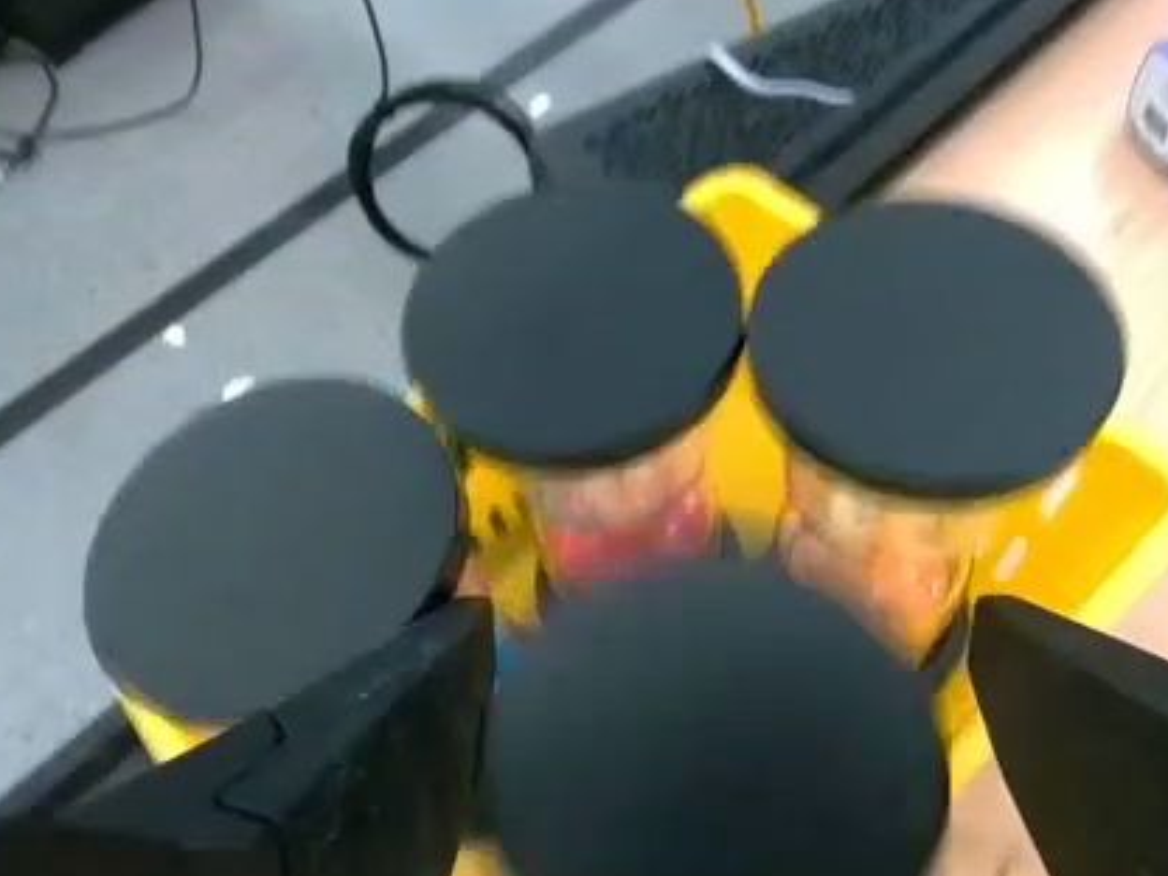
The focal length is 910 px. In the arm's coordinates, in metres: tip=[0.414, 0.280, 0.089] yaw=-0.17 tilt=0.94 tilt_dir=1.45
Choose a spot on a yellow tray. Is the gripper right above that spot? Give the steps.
Yellow tray: at (1096, 532)
Going straight down, the gripper lands at: (728, 625)
Offset right in the image: about 0.064 m
Offset up in the image: about 0.032 m
Image right, in the arm's axes = (cos(yaw), sin(yaw)) = (cos(-0.17), sin(-0.17)) = (0.986, -0.169)
Image up, in the arm's axes = (-sin(yaw), cos(yaw)) = (0.169, 0.986)
Move = offset right * image right + offset up * image up = 0.064 * (0.986, -0.169) + 0.032 * (0.169, 0.986) = (0.069, 0.021) m
New position = tip + move = (0.414, 0.280) + (0.069, 0.021) = (0.483, 0.301) m
Distance to move = sqrt(0.069^2 + 0.021^2) = 0.072 m
Lined up (within 0.02 m)? 0.072 >= 0.02, so no
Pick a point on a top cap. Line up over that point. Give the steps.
Top cap: at (571, 327)
Going straight down, the gripper lands at: (728, 625)
Offset right in the image: about -0.018 m
Offset up in the image: about 0.035 m
Image right, in the arm's axes = (cos(yaw), sin(yaw)) = (cos(-0.17), sin(-0.17)) = (0.986, -0.169)
Image up, in the arm's axes = (-sin(yaw), cos(yaw)) = (0.169, 0.986)
Move = offset right * image right + offset up * image up = -0.018 * (0.986, -0.169) + 0.035 * (0.169, 0.986) = (-0.012, 0.038) m
New position = tip + move = (0.414, 0.280) + (-0.012, 0.038) = (0.402, 0.318) m
Distance to move = sqrt((-0.012)^2 + 0.038^2) = 0.040 m
Lined up already (within 0.02 m)? 0.040 >= 0.02, so no
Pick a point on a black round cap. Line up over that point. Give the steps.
Black round cap: at (933, 321)
Going straight down, the gripper lands at: (728, 625)
Offset right in the image: about 0.027 m
Offset up in the image: about 0.032 m
Image right, in the arm's axes = (cos(yaw), sin(yaw)) = (cos(-0.17), sin(-0.17)) = (0.986, -0.169)
Image up, in the arm's axes = (-sin(yaw), cos(yaw)) = (0.169, 0.986)
Move = offset right * image right + offset up * image up = 0.027 * (0.986, -0.169) + 0.032 * (0.169, 0.986) = (0.032, 0.027) m
New position = tip + move = (0.414, 0.280) + (0.032, 0.027) = (0.446, 0.307) m
Distance to move = sqrt(0.032^2 + 0.027^2) = 0.042 m
Lined up already (within 0.02 m)? 0.042 >= 0.02, so no
